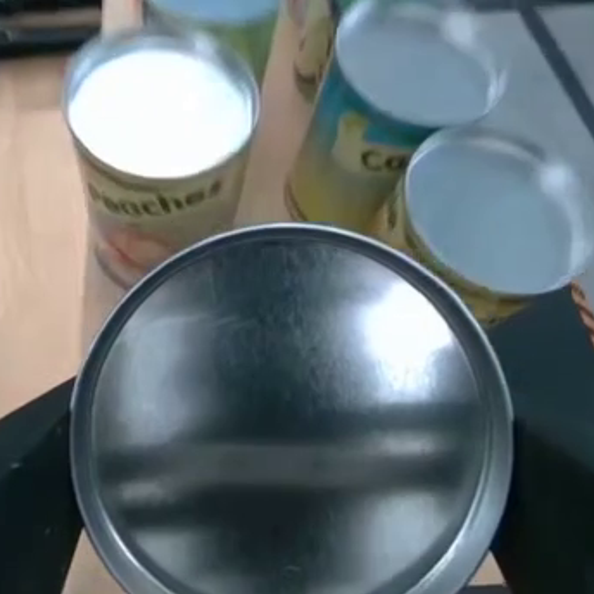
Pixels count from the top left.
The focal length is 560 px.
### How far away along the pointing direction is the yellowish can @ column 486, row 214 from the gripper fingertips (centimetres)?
9cm

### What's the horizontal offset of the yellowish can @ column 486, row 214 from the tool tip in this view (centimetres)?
8cm to the right

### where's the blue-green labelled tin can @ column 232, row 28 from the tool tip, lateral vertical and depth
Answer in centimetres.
1cm to the left / 9cm up / 18cm forward

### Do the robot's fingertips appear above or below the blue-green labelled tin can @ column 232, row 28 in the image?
below

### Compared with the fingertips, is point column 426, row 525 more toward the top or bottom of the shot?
bottom

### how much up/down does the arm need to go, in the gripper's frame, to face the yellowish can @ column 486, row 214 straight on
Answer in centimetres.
2cm up

